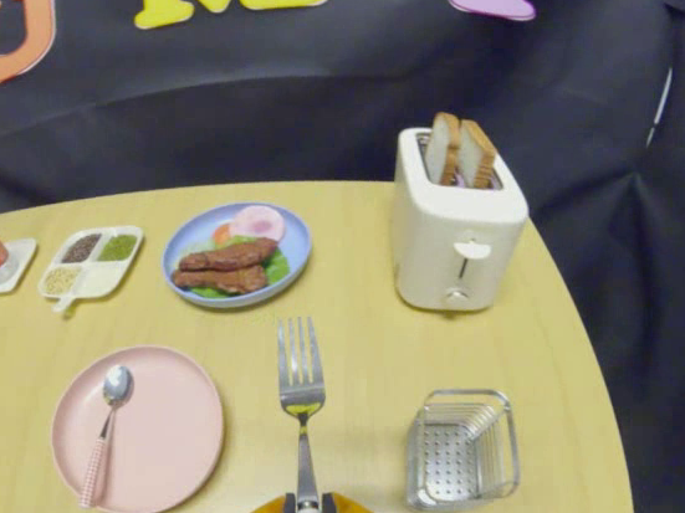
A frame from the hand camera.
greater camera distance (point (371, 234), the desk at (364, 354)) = Point (371, 234).
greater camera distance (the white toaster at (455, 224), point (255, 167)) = Point (255, 167).
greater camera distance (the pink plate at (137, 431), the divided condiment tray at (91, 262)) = The divided condiment tray.
